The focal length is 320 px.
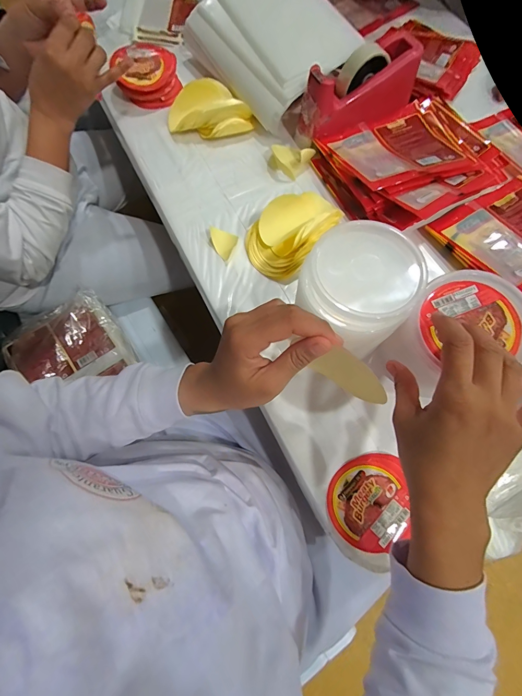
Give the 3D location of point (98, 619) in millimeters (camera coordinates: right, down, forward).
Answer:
(-90, 151, 176)

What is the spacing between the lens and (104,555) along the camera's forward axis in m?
0.199

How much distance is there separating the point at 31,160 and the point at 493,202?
69.5 centimetres

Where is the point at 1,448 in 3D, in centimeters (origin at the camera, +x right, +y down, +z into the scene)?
(-21.1, 8.2, 25.9)

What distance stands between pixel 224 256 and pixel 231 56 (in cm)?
48.9

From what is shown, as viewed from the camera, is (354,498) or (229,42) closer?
(354,498)

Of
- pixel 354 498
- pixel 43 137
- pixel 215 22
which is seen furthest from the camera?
pixel 215 22

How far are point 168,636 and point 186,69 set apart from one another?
0.886m

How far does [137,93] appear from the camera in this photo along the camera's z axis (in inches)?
22.13

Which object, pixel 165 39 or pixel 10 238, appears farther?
pixel 165 39

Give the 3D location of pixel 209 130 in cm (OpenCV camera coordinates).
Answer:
(-8.7, -36.8, 53.6)

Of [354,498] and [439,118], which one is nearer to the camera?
[354,498]

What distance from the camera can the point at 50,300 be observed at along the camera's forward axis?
0.623 meters

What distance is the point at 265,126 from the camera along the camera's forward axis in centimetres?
55.2

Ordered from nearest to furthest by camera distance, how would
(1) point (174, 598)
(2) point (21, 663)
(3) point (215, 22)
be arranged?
(2) point (21, 663), (1) point (174, 598), (3) point (215, 22)

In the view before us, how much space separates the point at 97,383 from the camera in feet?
1.103

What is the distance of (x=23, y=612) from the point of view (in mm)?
153

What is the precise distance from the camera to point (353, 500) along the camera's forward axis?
36.2 centimetres

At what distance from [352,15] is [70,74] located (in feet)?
2.030

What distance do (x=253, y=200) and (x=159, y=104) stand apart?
27.4 cm

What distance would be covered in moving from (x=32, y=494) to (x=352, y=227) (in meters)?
0.356

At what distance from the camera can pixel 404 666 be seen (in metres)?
0.232

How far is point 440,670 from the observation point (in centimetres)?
22.1
